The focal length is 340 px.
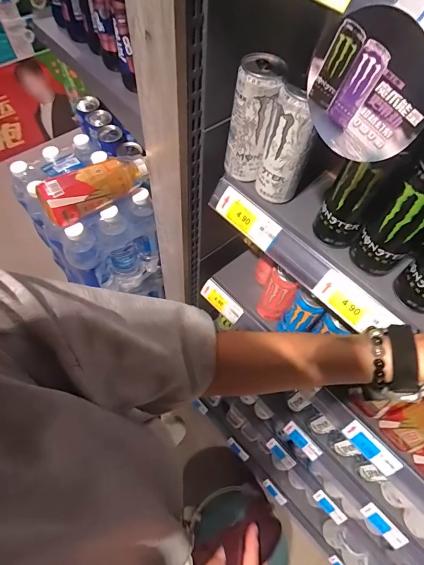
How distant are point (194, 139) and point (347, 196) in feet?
0.723

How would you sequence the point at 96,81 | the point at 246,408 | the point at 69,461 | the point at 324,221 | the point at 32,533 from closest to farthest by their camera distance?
the point at 32,533 → the point at 69,461 → the point at 324,221 → the point at 96,81 → the point at 246,408

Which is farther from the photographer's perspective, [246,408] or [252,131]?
[246,408]

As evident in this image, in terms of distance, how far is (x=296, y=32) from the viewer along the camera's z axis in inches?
15.43

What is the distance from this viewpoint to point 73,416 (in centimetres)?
24.4

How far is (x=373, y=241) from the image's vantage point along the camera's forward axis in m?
0.385

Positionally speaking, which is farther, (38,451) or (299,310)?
(299,310)

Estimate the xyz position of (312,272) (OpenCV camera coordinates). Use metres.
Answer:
(0.132, -0.013, 0.446)

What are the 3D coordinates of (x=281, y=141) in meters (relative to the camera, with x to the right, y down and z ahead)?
(0.082, -0.166, 0.398)

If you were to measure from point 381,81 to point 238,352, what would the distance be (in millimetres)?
264

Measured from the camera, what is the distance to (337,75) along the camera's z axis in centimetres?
25.9

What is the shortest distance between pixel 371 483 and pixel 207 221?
699 millimetres

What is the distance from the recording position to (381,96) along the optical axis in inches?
9.47

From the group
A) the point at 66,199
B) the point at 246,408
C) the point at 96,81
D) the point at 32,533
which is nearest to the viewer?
the point at 32,533

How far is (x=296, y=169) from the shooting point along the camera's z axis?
0.428 meters

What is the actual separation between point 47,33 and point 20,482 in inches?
36.26

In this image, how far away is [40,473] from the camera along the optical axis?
216mm

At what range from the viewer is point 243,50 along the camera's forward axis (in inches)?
15.94

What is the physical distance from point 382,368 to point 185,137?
0.365m

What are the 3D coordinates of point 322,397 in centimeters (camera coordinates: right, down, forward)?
(20.8, 21.7, 63.5)

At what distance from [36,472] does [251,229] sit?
373 millimetres

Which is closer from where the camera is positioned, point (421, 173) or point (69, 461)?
point (69, 461)

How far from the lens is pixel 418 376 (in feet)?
0.941
